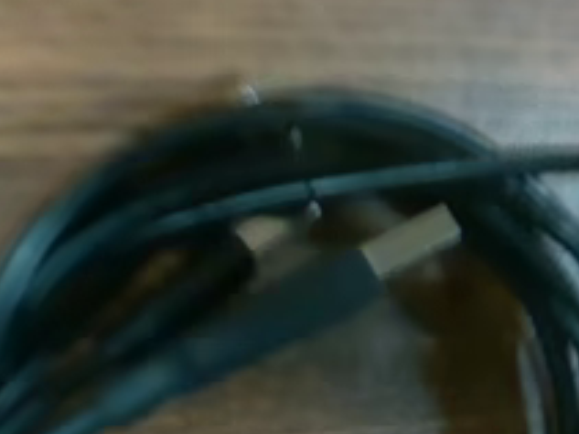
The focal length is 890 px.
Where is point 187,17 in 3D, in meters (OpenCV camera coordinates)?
(-0.016, -0.030, 0.139)

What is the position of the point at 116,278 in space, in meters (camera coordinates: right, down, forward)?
(-0.025, 0.009, 0.127)

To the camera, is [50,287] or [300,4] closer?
[50,287]

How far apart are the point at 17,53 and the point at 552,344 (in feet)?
0.33

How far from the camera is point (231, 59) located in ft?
0.46

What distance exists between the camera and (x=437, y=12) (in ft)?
0.51

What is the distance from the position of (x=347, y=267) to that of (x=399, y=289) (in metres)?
0.04

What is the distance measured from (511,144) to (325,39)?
3.9cm

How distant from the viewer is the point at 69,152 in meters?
0.13

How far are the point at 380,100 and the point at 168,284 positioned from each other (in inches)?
1.89

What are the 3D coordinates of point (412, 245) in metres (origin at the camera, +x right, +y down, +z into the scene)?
(0.015, 0.004, 0.117)

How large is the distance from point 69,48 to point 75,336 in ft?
0.14

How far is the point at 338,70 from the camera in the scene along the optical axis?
14.9 cm

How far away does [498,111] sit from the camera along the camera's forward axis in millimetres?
161

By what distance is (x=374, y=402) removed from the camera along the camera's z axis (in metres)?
0.15

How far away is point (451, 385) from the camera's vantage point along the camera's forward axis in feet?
0.52

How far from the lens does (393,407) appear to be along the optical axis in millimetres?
154

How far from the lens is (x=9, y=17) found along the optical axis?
0.13 meters

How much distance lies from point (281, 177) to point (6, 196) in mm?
40
